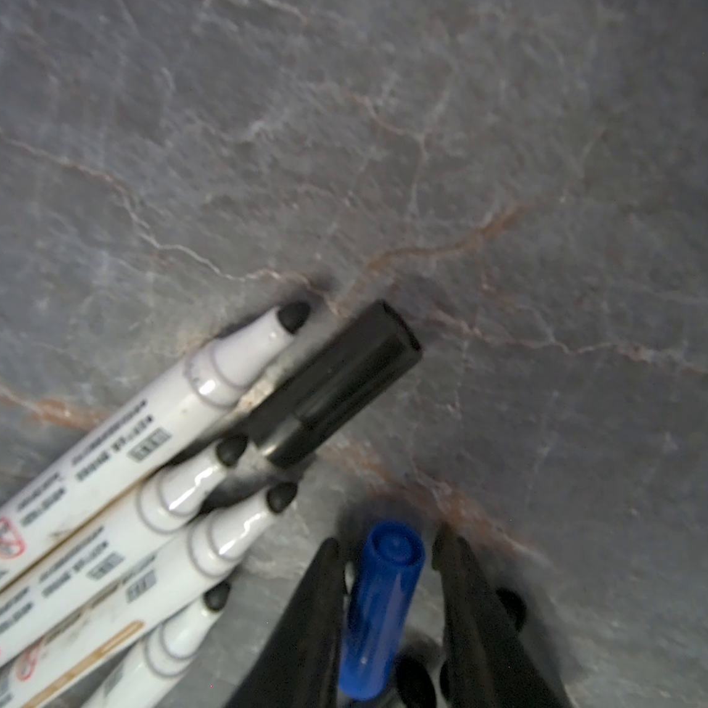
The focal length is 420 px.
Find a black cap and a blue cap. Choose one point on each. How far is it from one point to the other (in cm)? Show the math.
Black cap: pixel (339, 384), depth ≈ 7.5 cm
Blue cap: pixel (380, 609), depth ≈ 8.7 cm
Difference across the image ≈ 4.7 cm
Depth difference = 8.7 - 7.5 = 1.2 cm
Total distance = √(difference across the image² + depth difference²) = √(4.7² + 1.2²) = 4.9 cm
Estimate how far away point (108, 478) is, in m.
0.08
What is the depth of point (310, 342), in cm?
8.6
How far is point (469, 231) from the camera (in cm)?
7.8
